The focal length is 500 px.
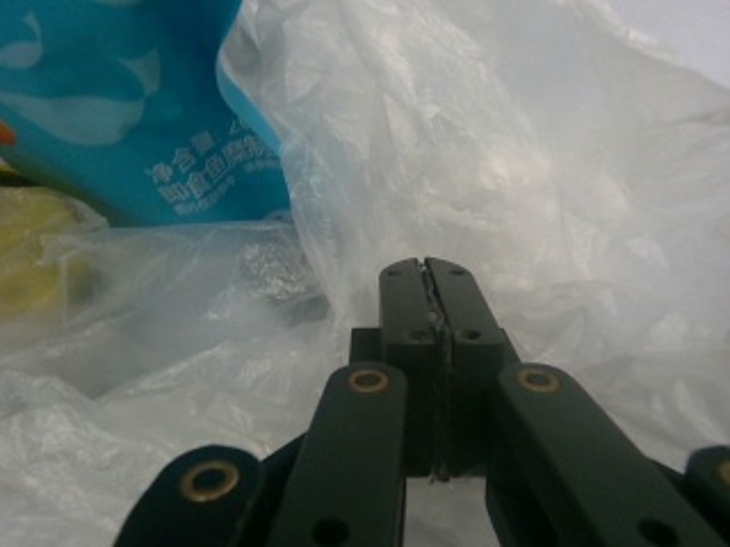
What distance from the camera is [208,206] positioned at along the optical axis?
4.99 inches

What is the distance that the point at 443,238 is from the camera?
4.86 inches

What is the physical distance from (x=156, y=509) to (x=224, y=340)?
66 mm

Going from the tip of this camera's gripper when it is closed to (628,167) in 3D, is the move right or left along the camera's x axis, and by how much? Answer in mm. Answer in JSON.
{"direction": "right", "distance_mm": 63}

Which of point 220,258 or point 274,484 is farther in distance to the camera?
point 220,258

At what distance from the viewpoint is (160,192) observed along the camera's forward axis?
12.0cm

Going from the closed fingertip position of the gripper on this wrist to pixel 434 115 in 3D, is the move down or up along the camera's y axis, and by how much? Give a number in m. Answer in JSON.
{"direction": "up", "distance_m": 0.053}

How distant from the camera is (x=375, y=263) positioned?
0.119 meters

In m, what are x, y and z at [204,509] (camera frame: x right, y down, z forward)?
(-0.017, 0.025, 0.052)

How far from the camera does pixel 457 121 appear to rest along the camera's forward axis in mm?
146

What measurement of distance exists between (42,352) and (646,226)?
0.146 metres

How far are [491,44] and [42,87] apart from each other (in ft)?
0.446

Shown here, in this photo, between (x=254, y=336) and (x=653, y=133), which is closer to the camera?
(x=254, y=336)

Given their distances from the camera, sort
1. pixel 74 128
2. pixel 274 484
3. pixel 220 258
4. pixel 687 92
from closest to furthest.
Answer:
pixel 274 484, pixel 74 128, pixel 220 258, pixel 687 92

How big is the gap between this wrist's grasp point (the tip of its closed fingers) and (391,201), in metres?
0.029

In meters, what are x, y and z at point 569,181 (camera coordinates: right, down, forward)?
(0.059, -0.027, 0.140)

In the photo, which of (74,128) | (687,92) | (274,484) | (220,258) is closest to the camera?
(274,484)

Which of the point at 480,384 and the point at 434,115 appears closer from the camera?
the point at 480,384

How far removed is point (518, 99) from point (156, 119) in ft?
0.371

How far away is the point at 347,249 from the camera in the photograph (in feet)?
0.396

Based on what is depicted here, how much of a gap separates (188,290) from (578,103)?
0.132 metres

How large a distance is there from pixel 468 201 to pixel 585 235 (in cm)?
3.1

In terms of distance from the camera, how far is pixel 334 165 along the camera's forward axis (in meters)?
0.125

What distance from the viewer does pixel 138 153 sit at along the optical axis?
0.358ft

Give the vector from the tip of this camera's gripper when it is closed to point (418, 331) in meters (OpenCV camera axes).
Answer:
(-0.004, 0.003, -0.031)

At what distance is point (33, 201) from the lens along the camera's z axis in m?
0.116

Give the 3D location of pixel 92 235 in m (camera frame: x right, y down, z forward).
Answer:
(-0.064, -0.009, 0.118)
